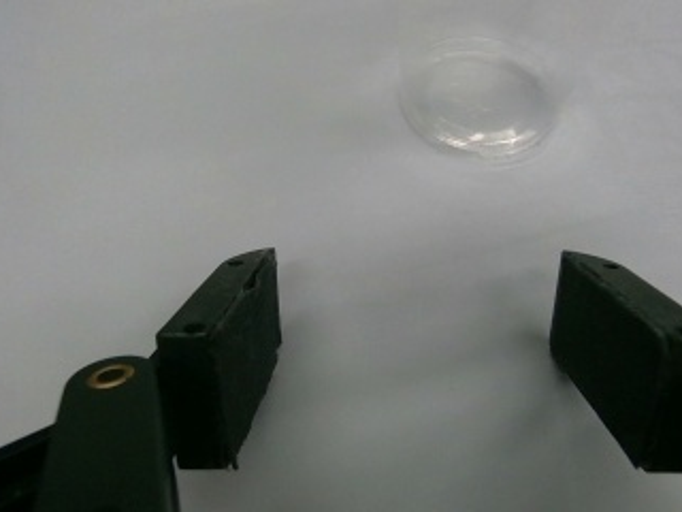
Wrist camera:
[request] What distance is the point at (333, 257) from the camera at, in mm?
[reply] Depth: 122 mm.
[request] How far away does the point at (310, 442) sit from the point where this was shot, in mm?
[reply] 99 mm.
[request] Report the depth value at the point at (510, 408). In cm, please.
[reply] Somewhere near 10 cm.
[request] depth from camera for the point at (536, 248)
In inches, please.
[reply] 5 in.
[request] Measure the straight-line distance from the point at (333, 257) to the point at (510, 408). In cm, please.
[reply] I get 6 cm.
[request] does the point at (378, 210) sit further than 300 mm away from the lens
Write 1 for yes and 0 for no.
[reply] 0
